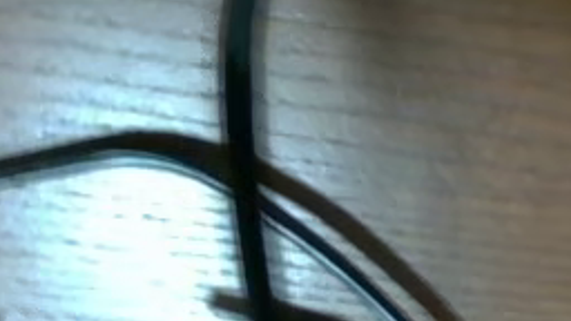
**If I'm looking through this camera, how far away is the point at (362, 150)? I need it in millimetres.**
About 145 mm.

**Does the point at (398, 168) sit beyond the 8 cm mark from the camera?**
Yes.

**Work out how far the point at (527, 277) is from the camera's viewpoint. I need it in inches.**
About 6.1 in.

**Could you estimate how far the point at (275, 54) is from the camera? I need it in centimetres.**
About 13.8 cm.

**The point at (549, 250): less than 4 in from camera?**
No.

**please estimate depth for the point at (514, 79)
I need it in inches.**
About 5.4 in.

